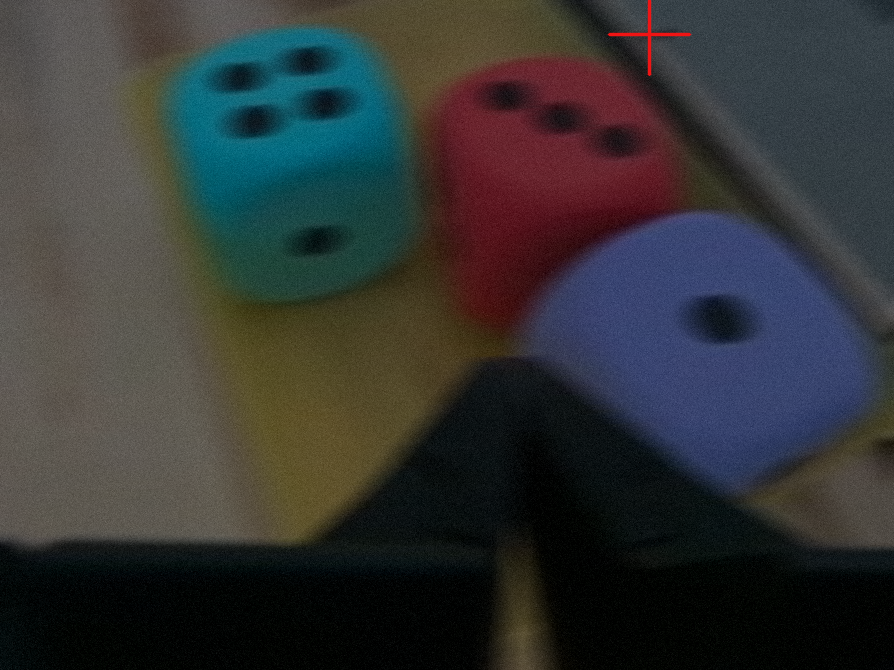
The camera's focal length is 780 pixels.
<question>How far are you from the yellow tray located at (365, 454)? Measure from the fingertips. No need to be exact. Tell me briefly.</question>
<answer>approx 19 cm</answer>
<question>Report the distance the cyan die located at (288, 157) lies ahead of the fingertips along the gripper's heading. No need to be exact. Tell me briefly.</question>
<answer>Approximately 16 cm.</answer>
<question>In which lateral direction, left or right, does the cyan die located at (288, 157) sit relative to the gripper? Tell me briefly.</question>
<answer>Should be left.</answer>
